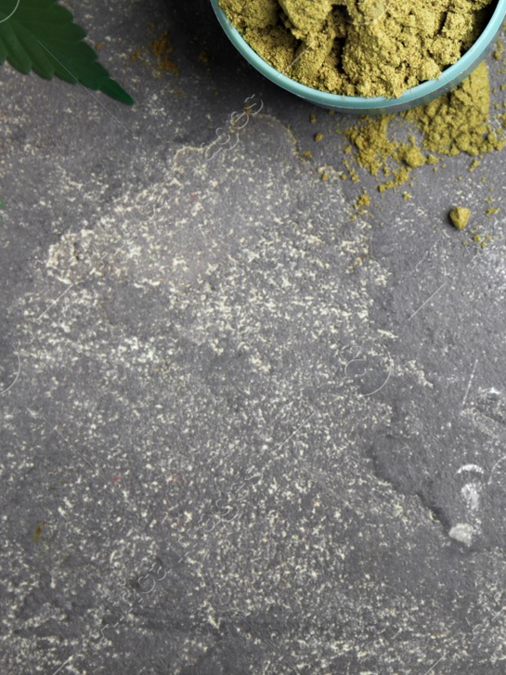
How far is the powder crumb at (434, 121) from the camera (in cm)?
51.1
